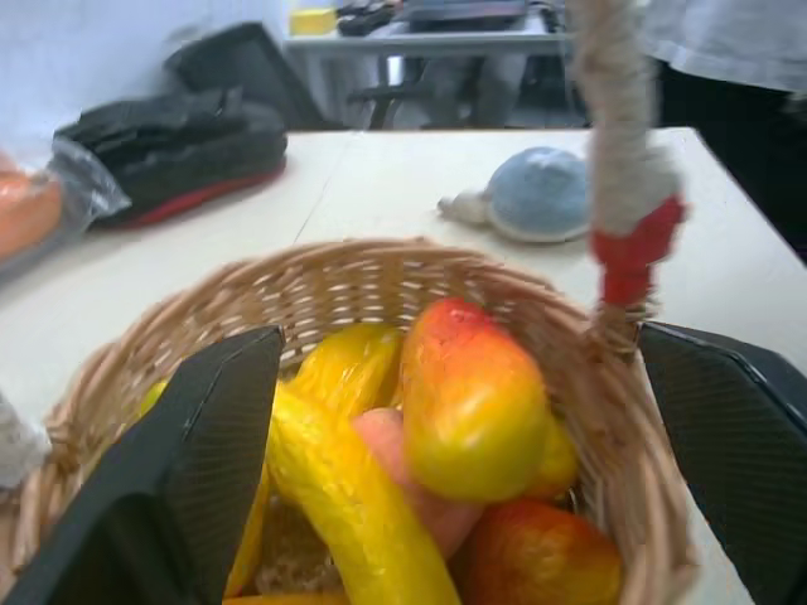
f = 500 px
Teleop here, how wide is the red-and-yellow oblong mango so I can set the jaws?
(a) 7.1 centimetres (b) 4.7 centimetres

(b) 4.7 centimetres

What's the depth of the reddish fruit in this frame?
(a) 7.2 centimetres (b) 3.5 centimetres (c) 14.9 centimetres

(c) 14.9 centimetres

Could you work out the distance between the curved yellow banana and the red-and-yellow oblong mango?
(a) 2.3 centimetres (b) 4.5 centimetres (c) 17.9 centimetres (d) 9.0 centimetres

(b) 4.5 centimetres

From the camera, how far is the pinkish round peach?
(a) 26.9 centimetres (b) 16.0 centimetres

(b) 16.0 centimetres

